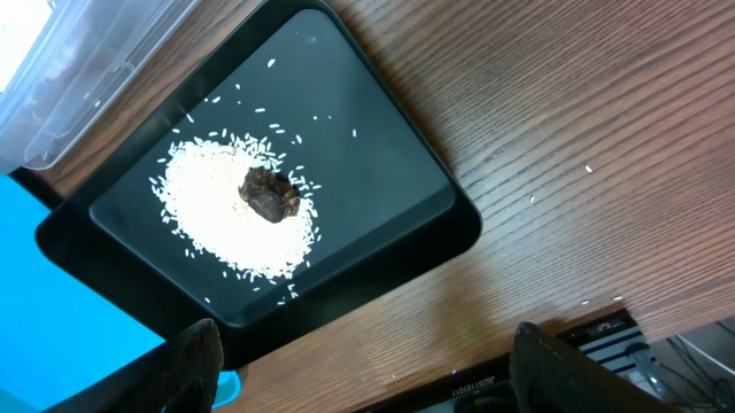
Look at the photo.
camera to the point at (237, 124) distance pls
0.251 m.

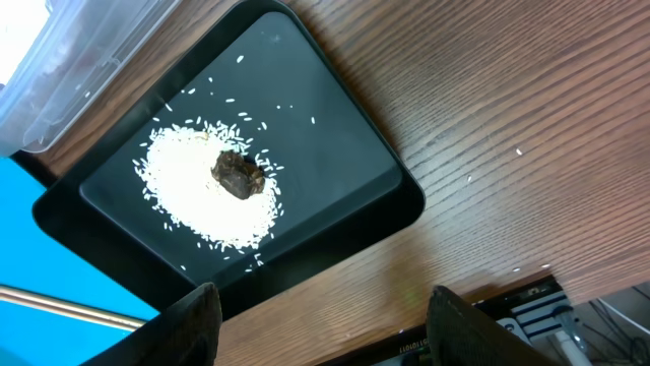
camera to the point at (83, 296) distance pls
0.370 m.

